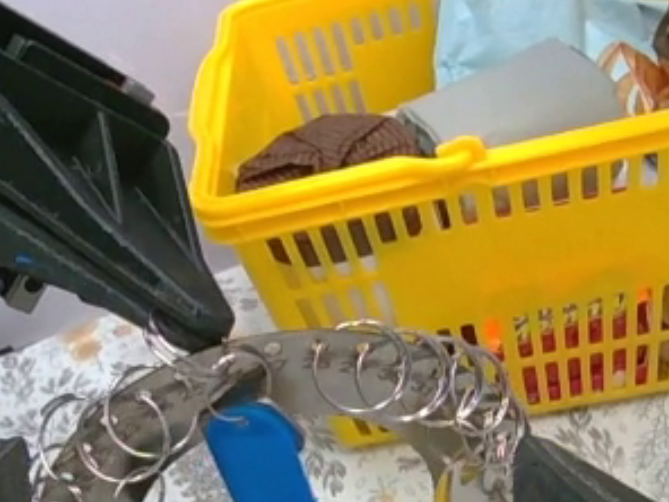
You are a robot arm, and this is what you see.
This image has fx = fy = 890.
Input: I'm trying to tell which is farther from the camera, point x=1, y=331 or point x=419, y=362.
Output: Point x=1, y=331, I'd say.
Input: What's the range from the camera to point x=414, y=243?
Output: Around 51.1 centimetres.
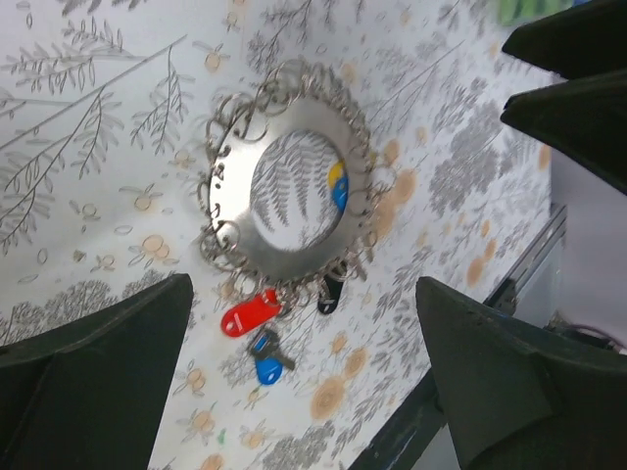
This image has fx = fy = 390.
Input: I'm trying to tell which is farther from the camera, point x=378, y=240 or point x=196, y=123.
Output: Point x=378, y=240, I'd say.
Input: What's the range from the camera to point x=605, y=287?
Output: Around 68.0 centimetres.
